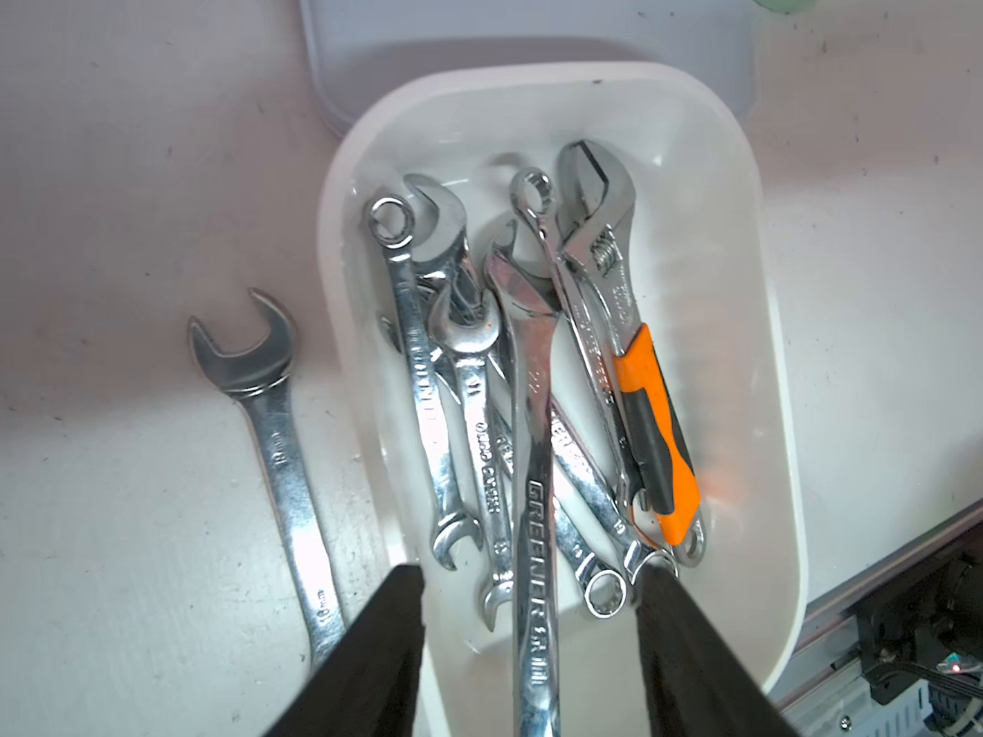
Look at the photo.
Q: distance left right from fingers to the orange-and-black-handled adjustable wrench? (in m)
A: right 0.031m
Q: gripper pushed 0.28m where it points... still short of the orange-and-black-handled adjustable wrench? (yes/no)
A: no
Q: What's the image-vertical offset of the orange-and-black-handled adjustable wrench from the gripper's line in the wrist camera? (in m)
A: up 0.050m
